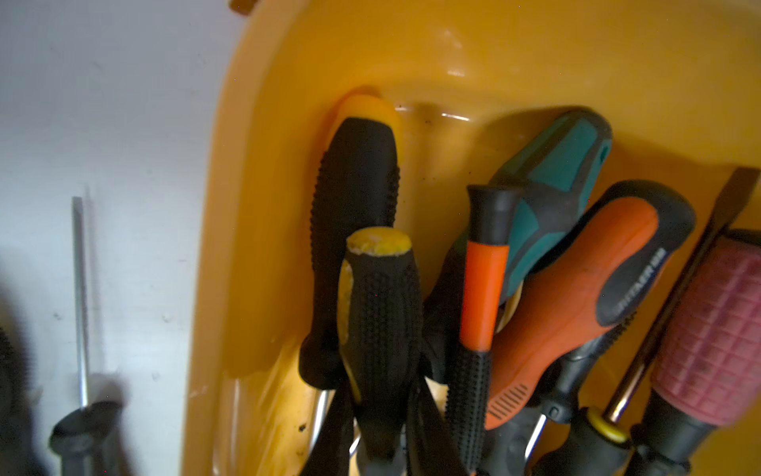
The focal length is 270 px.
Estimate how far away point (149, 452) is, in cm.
11.4
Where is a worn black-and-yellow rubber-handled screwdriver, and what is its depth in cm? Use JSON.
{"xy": [379, 318], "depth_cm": 6.8}
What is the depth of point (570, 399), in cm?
11.5
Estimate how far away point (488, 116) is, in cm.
10.3
